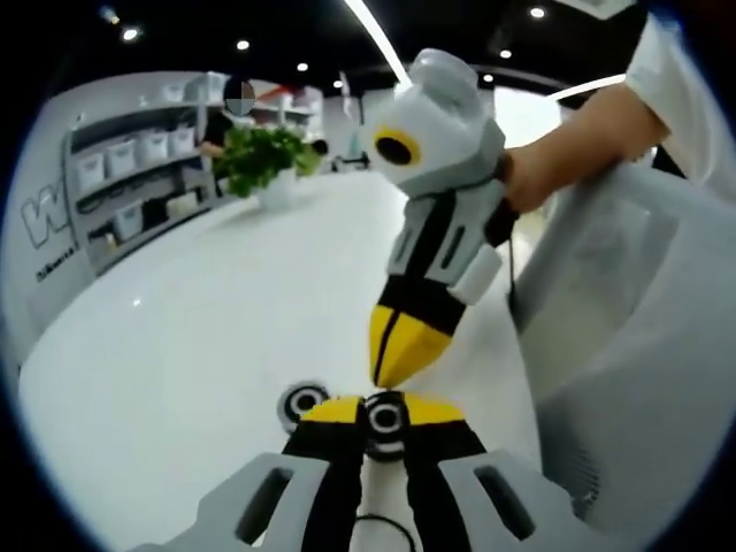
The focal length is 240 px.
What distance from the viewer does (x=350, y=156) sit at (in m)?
1.870

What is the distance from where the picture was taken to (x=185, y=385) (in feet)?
0.524

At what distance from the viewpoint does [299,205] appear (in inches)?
29.52

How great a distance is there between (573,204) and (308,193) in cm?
94.2

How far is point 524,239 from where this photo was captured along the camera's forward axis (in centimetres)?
241.9

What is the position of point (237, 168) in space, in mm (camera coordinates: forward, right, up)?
(598, -421, 345)

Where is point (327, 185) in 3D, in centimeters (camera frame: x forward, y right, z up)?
(110.5, -23.7, 46.7)

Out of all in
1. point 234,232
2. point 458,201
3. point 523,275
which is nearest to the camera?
point 458,201

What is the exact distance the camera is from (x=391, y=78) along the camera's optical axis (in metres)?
3.762

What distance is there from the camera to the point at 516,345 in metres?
0.188

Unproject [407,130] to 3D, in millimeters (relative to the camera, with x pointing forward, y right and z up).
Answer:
(110, 16, 79)

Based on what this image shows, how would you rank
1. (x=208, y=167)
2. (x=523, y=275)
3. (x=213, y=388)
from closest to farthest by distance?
(x=213, y=388)
(x=523, y=275)
(x=208, y=167)

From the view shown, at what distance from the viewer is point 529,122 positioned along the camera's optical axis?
3.518 m

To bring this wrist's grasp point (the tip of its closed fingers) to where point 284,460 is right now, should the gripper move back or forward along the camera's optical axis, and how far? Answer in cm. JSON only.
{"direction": "back", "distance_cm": 6.1}

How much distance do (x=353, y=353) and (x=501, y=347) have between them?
129mm

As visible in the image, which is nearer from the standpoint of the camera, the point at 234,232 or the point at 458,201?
the point at 458,201

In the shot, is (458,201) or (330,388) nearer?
(458,201)

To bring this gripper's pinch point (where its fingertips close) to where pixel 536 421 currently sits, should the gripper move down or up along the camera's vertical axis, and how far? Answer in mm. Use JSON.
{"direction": "down", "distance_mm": 38}

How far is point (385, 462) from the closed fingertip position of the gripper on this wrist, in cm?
4.9

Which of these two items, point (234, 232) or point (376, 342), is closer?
point (376, 342)

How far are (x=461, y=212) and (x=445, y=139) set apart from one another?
0.042m

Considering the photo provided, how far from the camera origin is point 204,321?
0.797ft

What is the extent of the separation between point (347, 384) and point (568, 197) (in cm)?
27.6

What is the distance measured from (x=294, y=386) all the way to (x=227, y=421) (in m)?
0.068

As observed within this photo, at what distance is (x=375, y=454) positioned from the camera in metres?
0.111

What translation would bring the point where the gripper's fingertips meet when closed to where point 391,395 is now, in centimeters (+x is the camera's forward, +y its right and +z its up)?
(2.2, 0.6, -1.0)

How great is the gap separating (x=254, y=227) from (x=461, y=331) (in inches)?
22.80
